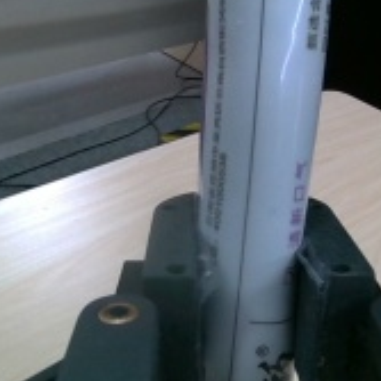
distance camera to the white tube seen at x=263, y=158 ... 8.0 centimetres.
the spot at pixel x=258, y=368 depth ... 8.4 centimetres.
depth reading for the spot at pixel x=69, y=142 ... 182.2 centimetres.
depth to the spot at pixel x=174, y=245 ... 8.4 centimetres.
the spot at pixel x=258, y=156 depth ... 7.9 centimetres.
